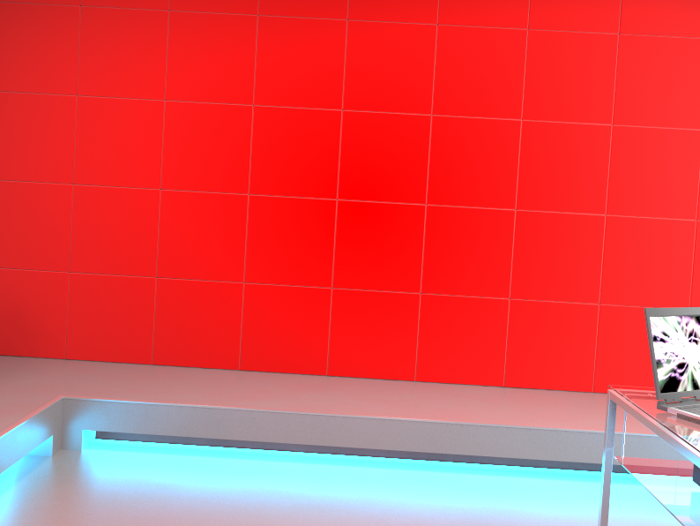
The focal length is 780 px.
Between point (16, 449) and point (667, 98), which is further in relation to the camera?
point (667, 98)

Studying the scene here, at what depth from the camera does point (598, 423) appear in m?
3.79

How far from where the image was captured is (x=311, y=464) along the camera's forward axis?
12.1 feet

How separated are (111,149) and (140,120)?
0.23 m

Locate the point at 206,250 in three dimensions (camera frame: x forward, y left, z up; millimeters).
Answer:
(4410, 810, 73)

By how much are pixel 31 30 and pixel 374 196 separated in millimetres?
2141

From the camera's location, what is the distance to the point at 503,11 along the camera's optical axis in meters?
4.29

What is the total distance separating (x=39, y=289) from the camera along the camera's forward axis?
14.6ft

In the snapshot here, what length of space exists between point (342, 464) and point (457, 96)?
2.07 m

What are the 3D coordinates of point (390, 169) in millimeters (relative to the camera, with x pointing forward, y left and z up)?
(4364, -229, 526)

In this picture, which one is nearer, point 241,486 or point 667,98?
point 241,486

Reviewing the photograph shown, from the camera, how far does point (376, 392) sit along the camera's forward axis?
414 cm

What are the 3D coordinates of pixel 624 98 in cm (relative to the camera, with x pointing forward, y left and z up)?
(432, -152, 91)

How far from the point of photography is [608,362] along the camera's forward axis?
443 cm

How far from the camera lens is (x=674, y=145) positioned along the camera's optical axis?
14.2 ft

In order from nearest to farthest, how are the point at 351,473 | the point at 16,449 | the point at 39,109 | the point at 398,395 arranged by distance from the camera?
1. the point at 16,449
2. the point at 351,473
3. the point at 398,395
4. the point at 39,109

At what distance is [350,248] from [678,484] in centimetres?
243

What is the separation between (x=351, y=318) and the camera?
14.5 ft

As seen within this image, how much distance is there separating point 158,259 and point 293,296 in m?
0.79

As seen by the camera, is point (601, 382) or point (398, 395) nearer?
point (398, 395)

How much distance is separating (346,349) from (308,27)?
1.82 m

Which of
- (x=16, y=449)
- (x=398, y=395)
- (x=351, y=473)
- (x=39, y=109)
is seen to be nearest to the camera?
(x=16, y=449)

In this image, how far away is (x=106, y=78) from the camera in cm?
435
